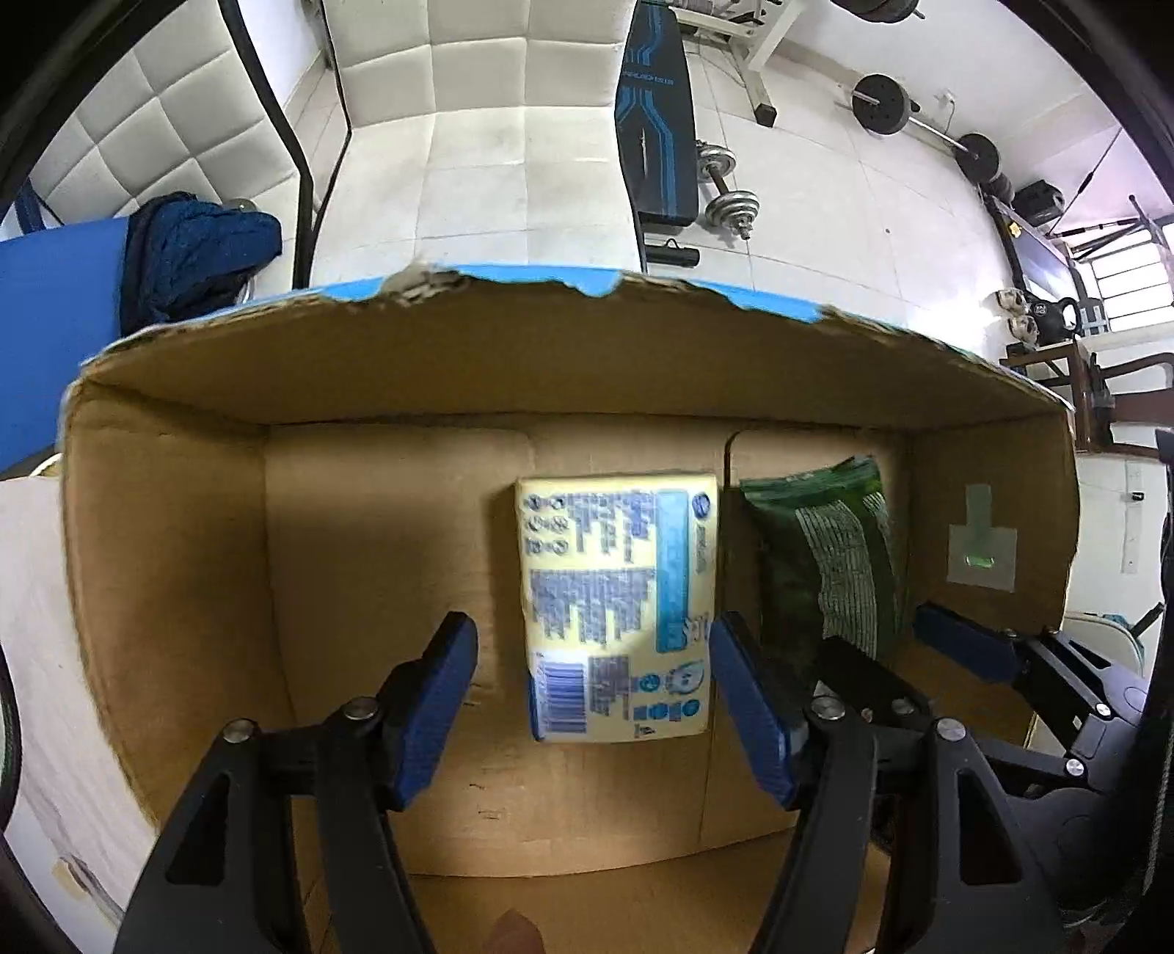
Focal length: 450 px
How wide is the yellow pack from the gripper's point of view?
Answer: 2.4 in
Check which of the yellow pack and the black-and-blue weight bench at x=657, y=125 is farther from the camera.
Answer: the black-and-blue weight bench
